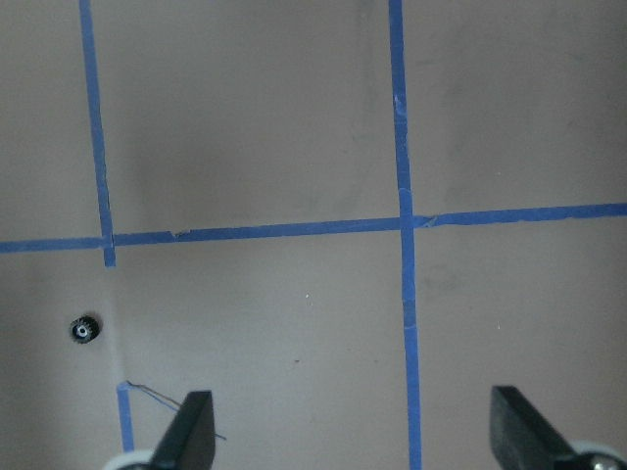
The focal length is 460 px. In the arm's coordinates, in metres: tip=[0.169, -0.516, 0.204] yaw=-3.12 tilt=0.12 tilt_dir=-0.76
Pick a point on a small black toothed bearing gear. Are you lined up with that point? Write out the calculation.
Small black toothed bearing gear: at (83, 328)
Going straight down, the gripper lands at: (353, 299)
Offset right in the image ~ -0.228 m
Offset up in the image ~ -0.022 m
Image right, in the arm's axes = (cos(yaw), sin(yaw)) = (cos(-3.12), sin(-3.12)) = (-1.000, -0.022)
Image up, in the arm's axes = (-sin(yaw), cos(yaw)) = (0.022, -1.000)
Move = offset right * image right + offset up * image up = -0.228 * (-1.000, -0.022) + (-0.022) * (0.022, -1.000) = (0.228, 0.027) m
Goal = tip + move = (0.169, -0.516) + (0.228, 0.027) = (0.397, -0.489) m
Distance to move = sqrt(0.228**2 + 0.027**2) = 0.230 m
Lined up (within 0.02 m)? 0.230 >= 0.02, so no
